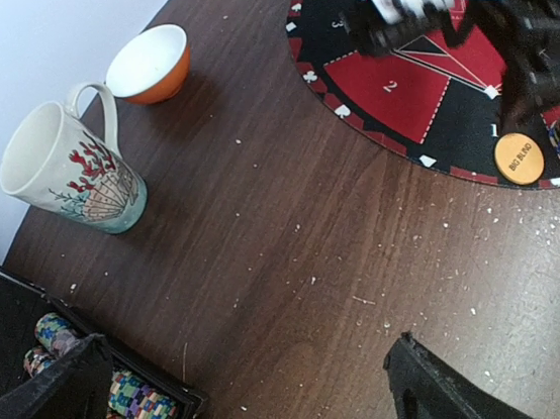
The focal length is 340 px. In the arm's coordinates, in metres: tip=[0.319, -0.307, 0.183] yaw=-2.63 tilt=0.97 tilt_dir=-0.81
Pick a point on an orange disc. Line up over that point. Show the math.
Orange disc: at (518, 153)
Where the gripper would land: (329, 352)
Offset right in the image ≈ 0.188 m
Offset up in the image ≈ 0.135 m
Image right, in the arm's axes = (cos(yaw), sin(yaw)) = (cos(-2.63), sin(-2.63)) = (-0.872, -0.490)
Image up, in the arm's axes = (-sin(yaw), cos(yaw)) = (0.490, -0.872)
Move = offset right * image right + offset up * image up = 0.188 * (-0.872, -0.490) + 0.135 * (0.490, -0.872) = (-0.098, -0.210) m
Target = tip + move = (0.319, -0.307) + (-0.098, -0.210) = (0.221, -0.517) m
Length of the move = sqrt((-0.098)^2 + (-0.210)^2) = 0.232 m
Lined up to begin with (within 0.02 m)? 0.232 >= 0.02, so no
